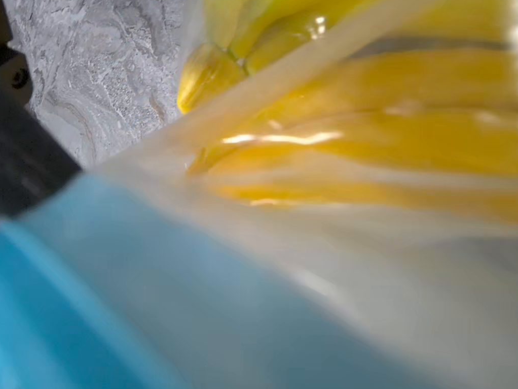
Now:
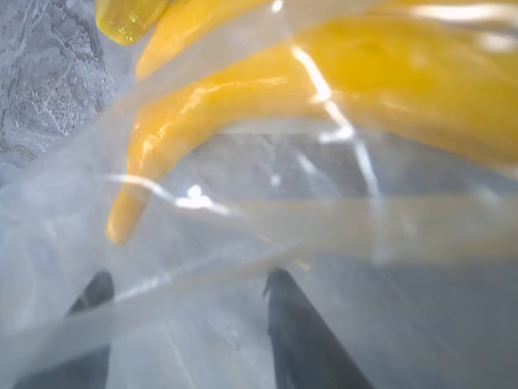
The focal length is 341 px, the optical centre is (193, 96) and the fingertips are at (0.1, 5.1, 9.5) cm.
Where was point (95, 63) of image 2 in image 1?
[154, 60]
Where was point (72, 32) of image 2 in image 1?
[135, 22]
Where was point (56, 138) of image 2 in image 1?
[108, 113]
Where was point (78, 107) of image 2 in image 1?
[132, 93]
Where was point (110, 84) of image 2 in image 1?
[165, 85]
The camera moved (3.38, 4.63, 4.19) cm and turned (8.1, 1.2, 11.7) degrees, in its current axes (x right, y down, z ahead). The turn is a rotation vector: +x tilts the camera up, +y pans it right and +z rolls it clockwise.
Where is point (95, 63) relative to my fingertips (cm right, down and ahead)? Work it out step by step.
Same point in image 1: (154, 60)
Lens distortion: small
Without the rotation = (154, 60) rotated by (-8.1, -1.2, -11.7) degrees = (145, 117)
Disparity in y = 117 − 63 = 54 px
Pixels from centre = 117 − 96 = 21 px
Depth = (focal length × move down − pixels from centre × move ahead) ÷ disparity = (341 × 4.63 − 21 × 4.19) ÷ 54 = (1578.83 − 87.99) ÷ 54 = 1490.84 ÷ 54 = 27.6 cm
Right of the camera ≈ -7.9 cm
Down from the camera ≈ -2.5 cm
Offset = (right, down, depth) − fingertips = (-7.9, -2.5, 27.6) − (0.1, 5.1, 9.5) = (-8.0, -7.6, 18.1) cm
Is that point where the fingertips would close? no
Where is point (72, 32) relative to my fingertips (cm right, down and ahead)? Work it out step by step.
Same point in image 1: (135, 22)
Lens distortion: small
Without the rotation = (135, 22) rotated by (-8.1, -1.2, -11.7) degrees = (120, 85)
Disparity in y = 85 − 32 = 53 px
Pixels from centre = 85 − 96 = -11 px
Depth = (focal length × move down − pixels from centre × move ahead) ÷ disparity = (341 × 4.63 − (-11) × 4.19) ÷ 53 = (1578.83 − (-46.09)) ÷ 53 = 1624.92 ÷ 53 = 30.7 cm
Right of the camera ≈ -10.9 cm
Down from the camera ≈ -5.4 cm
Offset = (right, down, depth) − fingertips = (-10.9, -5.4, 30.7) − (0.1, 5.1, 9.5) = (-11.0, -10.5, 21.2) cm
Is that point where the fingertips would close? no
